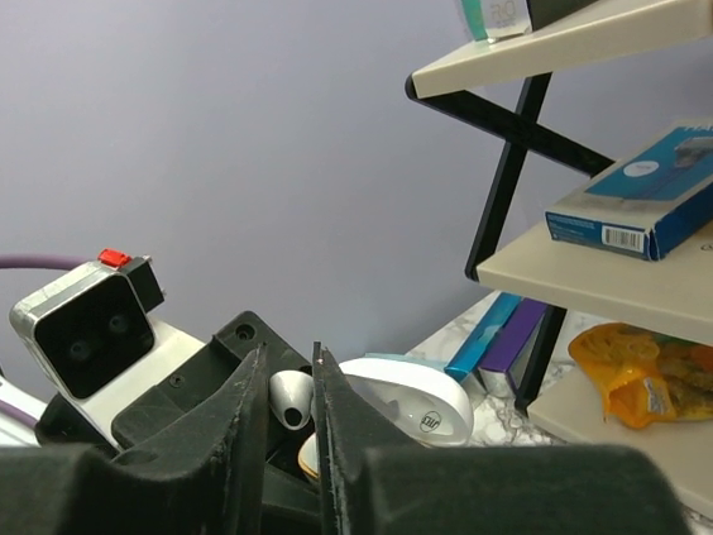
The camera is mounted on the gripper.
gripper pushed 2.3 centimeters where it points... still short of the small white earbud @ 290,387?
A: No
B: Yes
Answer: A
